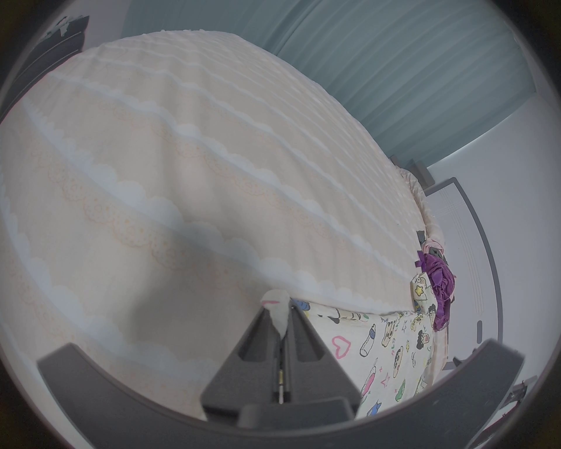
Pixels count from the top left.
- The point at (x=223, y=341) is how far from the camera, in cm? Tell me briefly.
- It's 7.0 centimetres away.
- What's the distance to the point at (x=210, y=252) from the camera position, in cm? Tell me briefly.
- Maybe 8.7 centimetres.
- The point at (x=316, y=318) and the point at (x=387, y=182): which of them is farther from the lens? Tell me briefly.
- The point at (x=387, y=182) is farther.
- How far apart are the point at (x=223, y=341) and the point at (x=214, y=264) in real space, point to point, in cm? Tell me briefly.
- 4.5 centimetres
